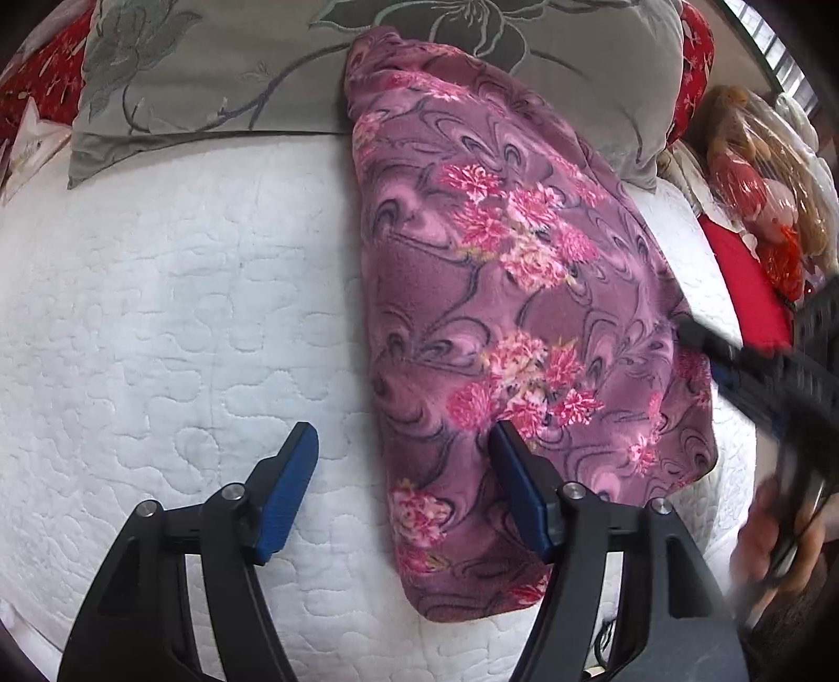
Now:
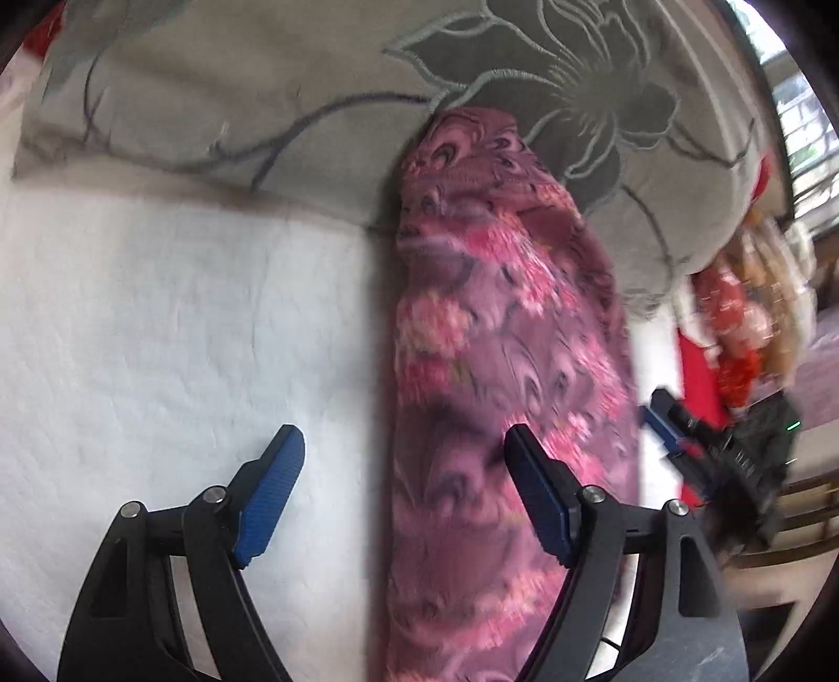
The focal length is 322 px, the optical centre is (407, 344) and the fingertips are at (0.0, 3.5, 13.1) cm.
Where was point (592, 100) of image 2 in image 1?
[467, 1]
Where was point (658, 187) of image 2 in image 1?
[565, 42]
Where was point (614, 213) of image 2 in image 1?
[538, 74]
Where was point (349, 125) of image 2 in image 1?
[302, 75]
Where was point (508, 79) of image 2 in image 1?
[396, 10]
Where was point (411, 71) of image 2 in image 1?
[331, 31]
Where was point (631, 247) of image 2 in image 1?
[574, 101]
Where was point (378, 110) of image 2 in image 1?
[318, 61]
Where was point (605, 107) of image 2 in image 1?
[480, 1]
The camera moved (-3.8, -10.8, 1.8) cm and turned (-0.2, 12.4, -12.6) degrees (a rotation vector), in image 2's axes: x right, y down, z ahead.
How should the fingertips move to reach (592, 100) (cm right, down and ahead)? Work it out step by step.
Match in image 1: (467, 1)
Lens distortion: too large to triangulate
Depth ≈ 13.0 cm
Right of the camera ≈ 11.4 cm
Down from the camera ≈ -14.9 cm
Offset = (right, down, depth) - fingertips = (11.4, -14.9, 13.0) - (0.0, 3.5, 13.1) = (11.4, -18.4, -0.1) cm
Between the fingers? no
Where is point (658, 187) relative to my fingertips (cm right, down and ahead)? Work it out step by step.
Match in image 1: (565, 42)
Lens distortion: too large to triangulate
Depth ≈ 17.2 cm
Right of the camera ≈ 19.7 cm
Down from the camera ≈ -12.3 cm
Offset = (right, down, depth) - fingertips = (19.7, -12.3, 17.2) - (0.0, 3.5, 13.1) = (19.7, -15.8, 4.1) cm
Between the fingers? no
